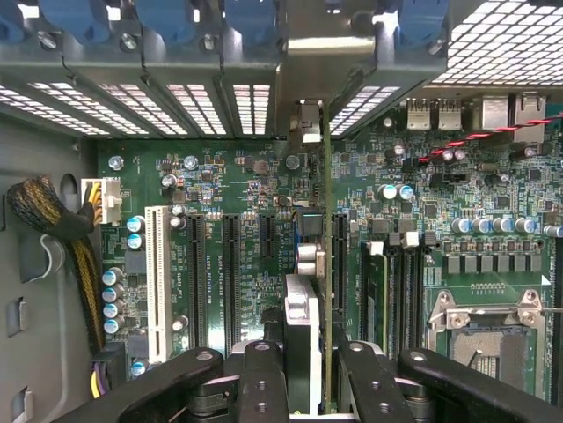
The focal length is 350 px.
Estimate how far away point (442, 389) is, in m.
0.090
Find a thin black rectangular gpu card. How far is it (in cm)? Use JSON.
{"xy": [316, 335], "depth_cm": 11.8}
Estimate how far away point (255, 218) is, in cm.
20.2
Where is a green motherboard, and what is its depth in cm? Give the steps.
Pixel: (237, 229)
Edge pixels: (102, 252), (555, 263)
Apparent size = √((555 - 102)² + (263 - 252)²) = 453 px
Actual size ≈ 27.5 cm
Depth = focal length · actual size / apparent size = 350 · 27.5 / 453 = 21.2 cm
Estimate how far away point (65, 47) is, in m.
0.087
